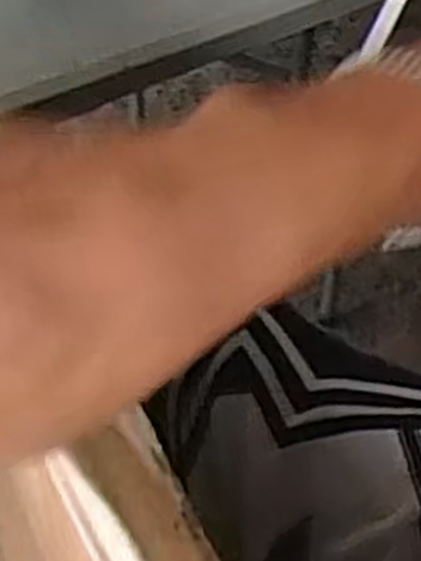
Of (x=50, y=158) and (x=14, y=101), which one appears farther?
(x=14, y=101)

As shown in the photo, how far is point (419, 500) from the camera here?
1.319 ft

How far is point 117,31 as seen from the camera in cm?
95.7

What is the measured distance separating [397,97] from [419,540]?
0.218 metres

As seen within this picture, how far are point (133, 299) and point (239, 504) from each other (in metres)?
0.239

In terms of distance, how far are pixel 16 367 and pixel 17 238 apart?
0.027m

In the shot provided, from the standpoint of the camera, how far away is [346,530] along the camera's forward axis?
16.01 inches

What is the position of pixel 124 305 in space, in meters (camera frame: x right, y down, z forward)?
(-0.018, 0.005, 0.205)

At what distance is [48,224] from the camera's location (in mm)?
207

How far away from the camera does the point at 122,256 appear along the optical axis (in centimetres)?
20.4

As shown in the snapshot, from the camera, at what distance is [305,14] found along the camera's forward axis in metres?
0.933

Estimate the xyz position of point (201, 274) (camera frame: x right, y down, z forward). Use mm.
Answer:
(-2, -1, 210)

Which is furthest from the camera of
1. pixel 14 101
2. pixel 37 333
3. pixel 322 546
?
pixel 14 101

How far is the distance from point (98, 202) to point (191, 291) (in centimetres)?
2.8

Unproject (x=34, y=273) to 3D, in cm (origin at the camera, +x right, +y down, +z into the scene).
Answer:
(-3.6, -0.2, 20.2)

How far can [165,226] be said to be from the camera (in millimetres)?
208

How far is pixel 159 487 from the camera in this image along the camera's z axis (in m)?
0.283

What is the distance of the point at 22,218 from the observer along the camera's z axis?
0.209 metres

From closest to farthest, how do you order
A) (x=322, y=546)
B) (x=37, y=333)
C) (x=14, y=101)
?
(x=37, y=333), (x=322, y=546), (x=14, y=101)

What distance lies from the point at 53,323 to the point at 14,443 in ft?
0.100

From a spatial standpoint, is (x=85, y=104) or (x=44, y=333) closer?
(x=44, y=333)

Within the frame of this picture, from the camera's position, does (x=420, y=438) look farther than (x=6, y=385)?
Yes

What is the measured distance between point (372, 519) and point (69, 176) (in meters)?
0.243
